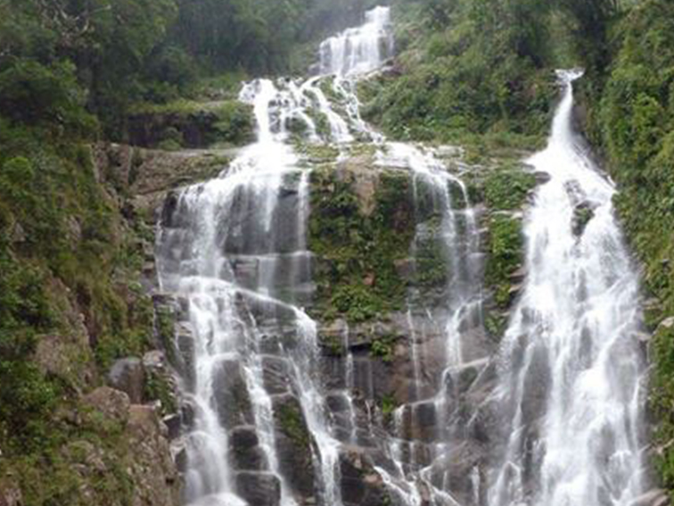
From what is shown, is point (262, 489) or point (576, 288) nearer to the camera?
point (262, 489)

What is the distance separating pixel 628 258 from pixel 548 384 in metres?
4.39

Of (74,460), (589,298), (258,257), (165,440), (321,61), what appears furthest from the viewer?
(321,61)

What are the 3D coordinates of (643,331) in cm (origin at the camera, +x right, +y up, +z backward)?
(706, -181, -1721)

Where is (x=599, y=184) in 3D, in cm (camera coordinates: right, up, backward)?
(863, 226, -2471)

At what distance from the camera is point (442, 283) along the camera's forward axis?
2212 cm

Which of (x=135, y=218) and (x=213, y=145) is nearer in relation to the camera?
(x=135, y=218)

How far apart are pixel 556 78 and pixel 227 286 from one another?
18.7 m

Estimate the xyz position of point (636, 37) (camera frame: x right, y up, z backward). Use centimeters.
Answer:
(984, 708, -2475)

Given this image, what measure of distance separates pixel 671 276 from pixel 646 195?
3836 millimetres

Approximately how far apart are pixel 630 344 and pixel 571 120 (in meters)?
14.8

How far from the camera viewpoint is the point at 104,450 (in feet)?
44.5

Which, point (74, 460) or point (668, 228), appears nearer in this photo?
point (74, 460)

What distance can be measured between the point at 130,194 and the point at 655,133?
54.7 ft

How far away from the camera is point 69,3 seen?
2744 centimetres

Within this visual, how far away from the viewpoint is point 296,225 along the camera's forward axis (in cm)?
2408

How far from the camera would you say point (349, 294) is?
21.8 meters

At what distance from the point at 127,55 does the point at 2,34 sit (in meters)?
10.9

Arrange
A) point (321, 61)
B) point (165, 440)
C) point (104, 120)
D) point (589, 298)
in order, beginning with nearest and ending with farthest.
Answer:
point (165, 440) → point (589, 298) → point (104, 120) → point (321, 61)

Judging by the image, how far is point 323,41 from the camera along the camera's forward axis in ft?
181

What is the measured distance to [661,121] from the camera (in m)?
21.3

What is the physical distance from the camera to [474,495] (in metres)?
16.9

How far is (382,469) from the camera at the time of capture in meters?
17.3
